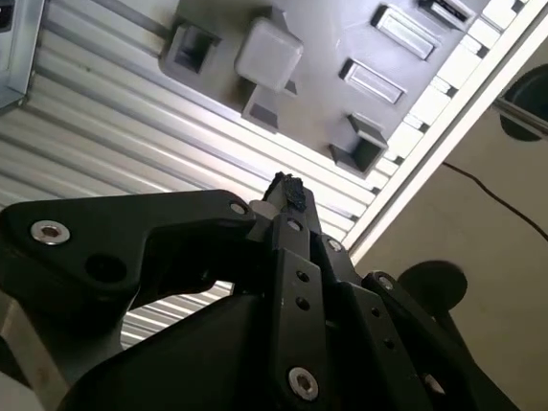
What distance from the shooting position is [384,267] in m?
1.48

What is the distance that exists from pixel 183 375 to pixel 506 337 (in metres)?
2.13

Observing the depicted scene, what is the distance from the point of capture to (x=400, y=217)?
1.35 meters

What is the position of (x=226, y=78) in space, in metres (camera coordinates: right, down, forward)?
(-0.041, -0.110, 0.329)

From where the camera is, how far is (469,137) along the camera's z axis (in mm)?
1198

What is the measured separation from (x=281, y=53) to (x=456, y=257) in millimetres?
1490

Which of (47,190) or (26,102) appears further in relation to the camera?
(47,190)

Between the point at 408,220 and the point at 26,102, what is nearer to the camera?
the point at 26,102

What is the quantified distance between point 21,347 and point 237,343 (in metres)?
0.04

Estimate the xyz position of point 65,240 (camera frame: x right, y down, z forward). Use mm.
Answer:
(-38, 6, 69)

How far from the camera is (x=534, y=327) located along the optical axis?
5.681 feet

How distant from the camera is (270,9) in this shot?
30.2 cm

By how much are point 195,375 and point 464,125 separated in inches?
14.76

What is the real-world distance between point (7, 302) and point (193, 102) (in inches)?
11.88

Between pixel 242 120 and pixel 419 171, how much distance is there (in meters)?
0.19

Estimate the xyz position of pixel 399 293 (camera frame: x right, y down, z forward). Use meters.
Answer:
(0.037, 0.026, 0.110)

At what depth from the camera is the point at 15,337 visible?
0.223ft

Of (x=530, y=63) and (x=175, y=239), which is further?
(x=530, y=63)

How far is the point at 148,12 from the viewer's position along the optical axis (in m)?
0.31

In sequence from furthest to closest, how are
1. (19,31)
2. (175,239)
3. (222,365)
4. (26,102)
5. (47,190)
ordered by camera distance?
(47,190) → (26,102) → (19,31) → (175,239) → (222,365)

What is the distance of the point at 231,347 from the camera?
2.80 inches

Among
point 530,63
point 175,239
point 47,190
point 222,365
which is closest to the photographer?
point 222,365

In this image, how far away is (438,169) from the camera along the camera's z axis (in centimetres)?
125.5
